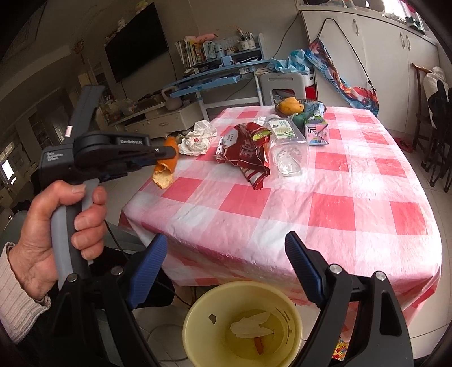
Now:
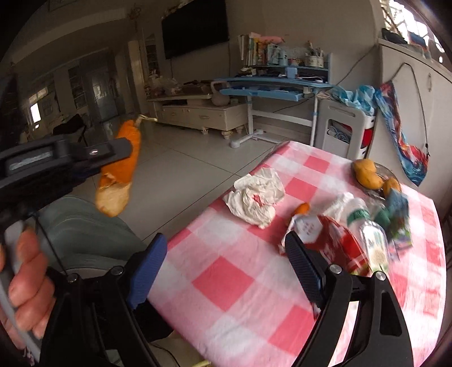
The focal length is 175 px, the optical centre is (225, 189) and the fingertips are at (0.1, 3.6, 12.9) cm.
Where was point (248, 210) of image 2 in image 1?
[190, 147]
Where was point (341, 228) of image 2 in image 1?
[246, 123]
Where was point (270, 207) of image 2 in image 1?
[204, 139]
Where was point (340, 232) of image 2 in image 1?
[245, 125]
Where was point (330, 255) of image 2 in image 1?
[248, 145]
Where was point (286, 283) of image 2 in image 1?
[225, 175]
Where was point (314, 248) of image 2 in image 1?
[237, 146]
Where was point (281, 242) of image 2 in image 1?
[216, 153]
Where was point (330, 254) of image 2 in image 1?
[248, 144]
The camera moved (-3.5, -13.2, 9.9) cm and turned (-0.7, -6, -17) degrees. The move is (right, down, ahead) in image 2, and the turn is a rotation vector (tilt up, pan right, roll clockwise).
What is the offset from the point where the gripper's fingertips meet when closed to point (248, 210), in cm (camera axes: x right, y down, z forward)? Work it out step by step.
Match in image 1: (190, 147)
Lens distortion: small
With the camera's turn undone = (190, 147) rotated by (0.7, 6, 17) degrees = (222, 140)
Parallax in y = 140 − 210 = -70 px
Pixels from centre = 140 − 189 = -49 px
Depth = (focal length × move down − pixels from centre × move ahead) / parallax = (175 × (-13.2) − (-49) × 9.9) / (-70) = (-2310 − (-485.1)) / (-70) = -1824.9 / (-70) = 26.1 cm
Right of the camera = (x − centre x) × depth / focal length = (248 − 225) × 26.1 / 175 = 3.4 cm
Down from the camera = (y − centre y) × depth / focal length = (210 − 189) × 26.1 / 175 = 3.1 cm
Offset = (right, down, depth) − fingertips = (3.4, 3.1, 26.1) − (0.1, 3.6, 12.9) = (3.3, -0.5, 13.2) cm
Between the fingers? no
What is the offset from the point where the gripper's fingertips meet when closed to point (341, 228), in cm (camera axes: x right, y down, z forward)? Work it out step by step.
Match in image 1: (246, 123)
Lens distortion: too large to triangulate
Depth by eye ≈ 15.3 cm
Right of the camera ≈ 12.4 cm
Down from the camera ≈ 4.1 cm
Offset = (right, down, depth) − fingertips = (12.4, 4.1, 15.3) − (0.1, 3.6, 12.9) = (12.3, 0.5, 2.4) cm
Between the fingers? no
